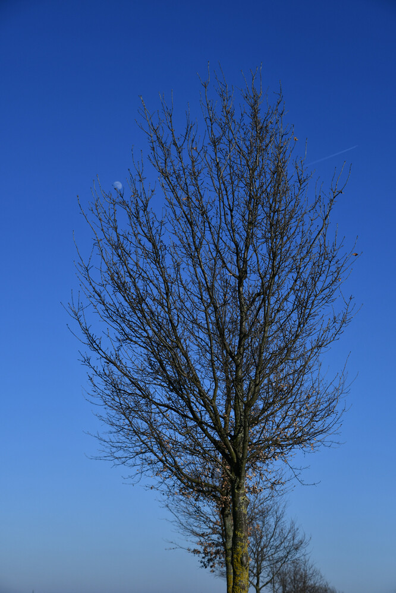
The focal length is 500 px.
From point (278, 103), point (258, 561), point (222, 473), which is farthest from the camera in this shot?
point (258, 561)

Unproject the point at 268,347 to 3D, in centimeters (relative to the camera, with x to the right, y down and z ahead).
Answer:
(98, 71, 701)

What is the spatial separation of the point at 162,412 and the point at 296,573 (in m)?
30.6

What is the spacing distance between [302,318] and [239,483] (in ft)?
7.70

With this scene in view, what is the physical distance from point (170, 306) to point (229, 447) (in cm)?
203

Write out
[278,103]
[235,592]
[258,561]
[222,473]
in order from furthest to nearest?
[258,561], [222,473], [278,103], [235,592]

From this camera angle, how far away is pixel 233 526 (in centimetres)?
652

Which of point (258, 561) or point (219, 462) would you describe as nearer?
point (219, 462)

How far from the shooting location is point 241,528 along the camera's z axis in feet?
21.0

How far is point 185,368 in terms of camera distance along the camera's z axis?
270 inches

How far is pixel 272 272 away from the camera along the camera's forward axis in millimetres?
6680

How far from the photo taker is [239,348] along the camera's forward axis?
6.84m

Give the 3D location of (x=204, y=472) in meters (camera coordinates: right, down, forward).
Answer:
(0.13, 3.60, 10.25)

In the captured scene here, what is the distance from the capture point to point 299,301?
6.93 metres

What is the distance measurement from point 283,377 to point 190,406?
1331 millimetres

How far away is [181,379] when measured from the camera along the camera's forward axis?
6668 millimetres

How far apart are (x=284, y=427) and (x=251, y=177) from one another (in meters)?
3.52

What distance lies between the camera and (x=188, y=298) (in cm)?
709

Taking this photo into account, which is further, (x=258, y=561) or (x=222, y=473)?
(x=258, y=561)

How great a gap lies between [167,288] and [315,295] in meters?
2.06

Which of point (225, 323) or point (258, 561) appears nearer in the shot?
point (225, 323)

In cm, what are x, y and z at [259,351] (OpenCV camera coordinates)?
(79, 71, 642)

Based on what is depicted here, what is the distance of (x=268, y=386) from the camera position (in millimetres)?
6934
